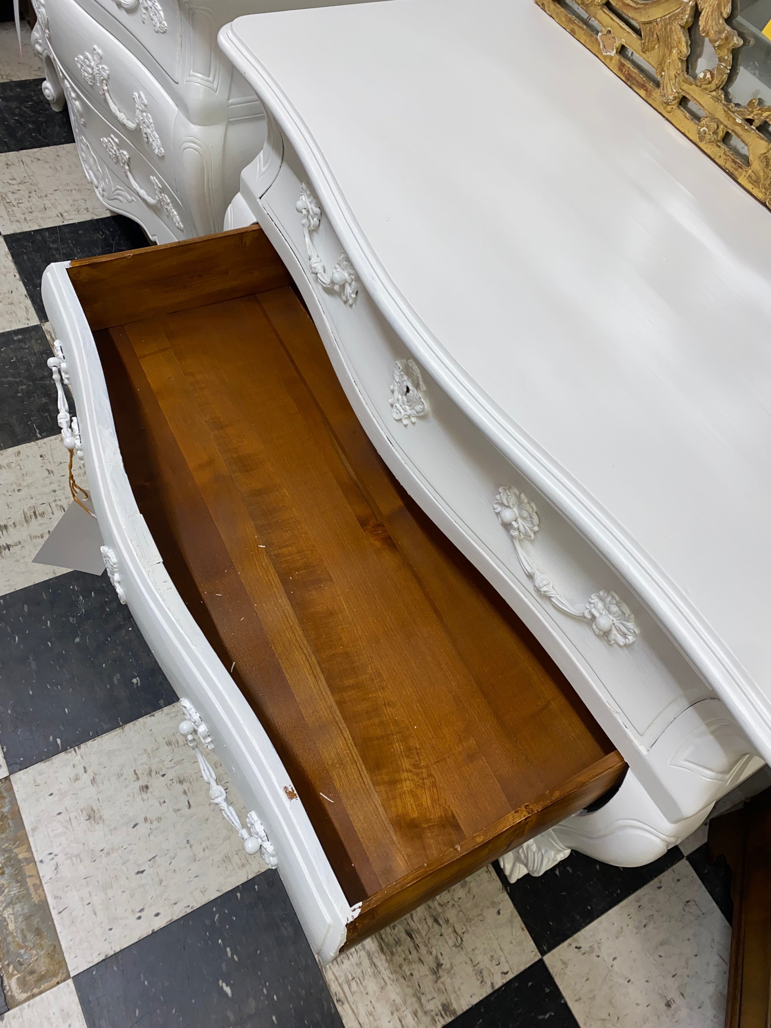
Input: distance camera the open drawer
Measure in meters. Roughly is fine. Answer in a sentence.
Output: From where the picture was taken, the open drawer is about 0.91m away.
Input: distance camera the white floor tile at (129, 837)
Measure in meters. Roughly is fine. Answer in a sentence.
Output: From where the picture was taken, the white floor tile at (129, 837) is about 1.11m away.
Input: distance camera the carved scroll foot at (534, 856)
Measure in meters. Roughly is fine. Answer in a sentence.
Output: From where the picture was taken, the carved scroll foot at (534, 856) is about 1.06m away.
